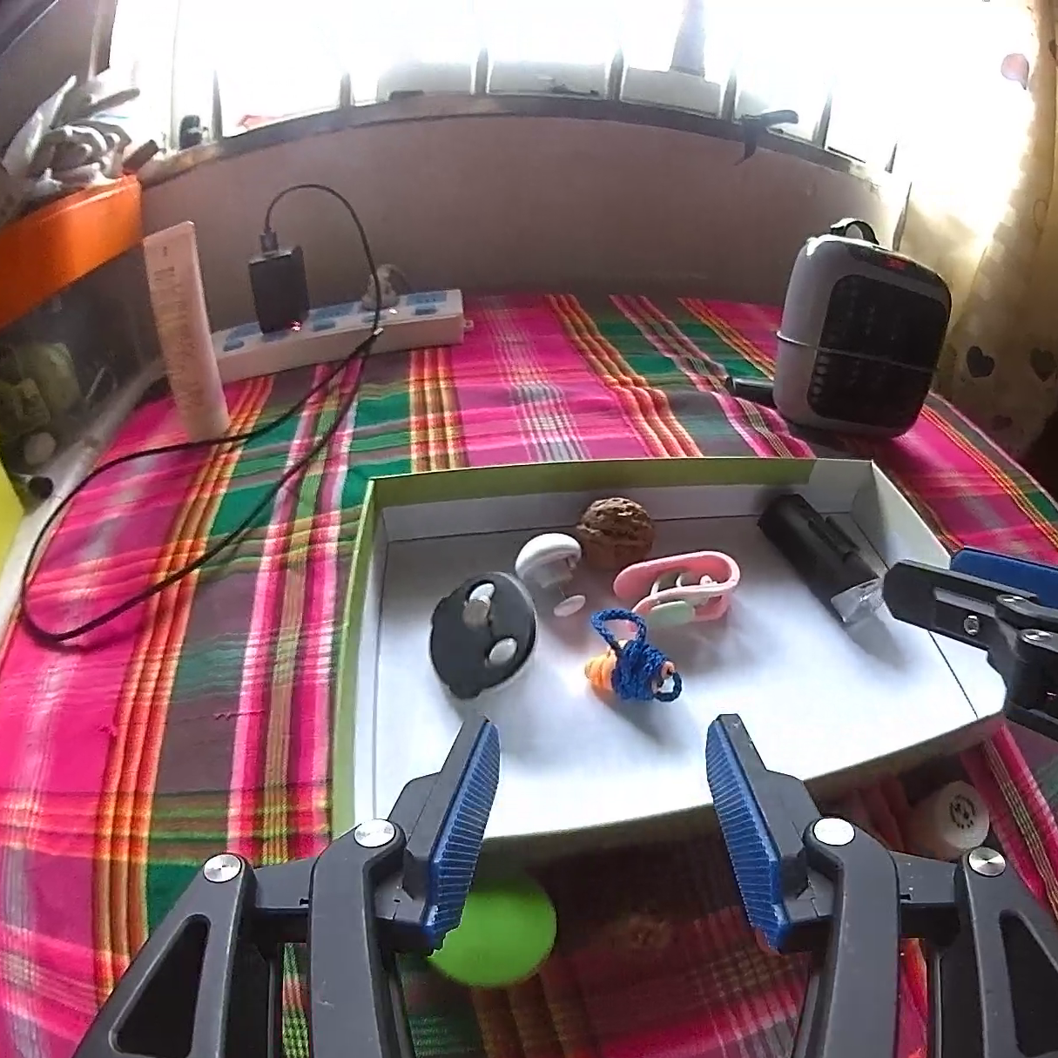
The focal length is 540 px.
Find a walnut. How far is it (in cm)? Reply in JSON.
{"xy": [616, 531], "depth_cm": 20.6}
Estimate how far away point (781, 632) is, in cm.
21.0
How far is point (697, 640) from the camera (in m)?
0.20
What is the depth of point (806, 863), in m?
0.07
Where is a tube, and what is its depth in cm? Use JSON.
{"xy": [186, 340], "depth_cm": 22.4}
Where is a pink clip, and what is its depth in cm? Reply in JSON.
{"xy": [681, 588], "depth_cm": 19.6}
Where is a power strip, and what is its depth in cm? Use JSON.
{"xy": [341, 326], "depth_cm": 34.5}
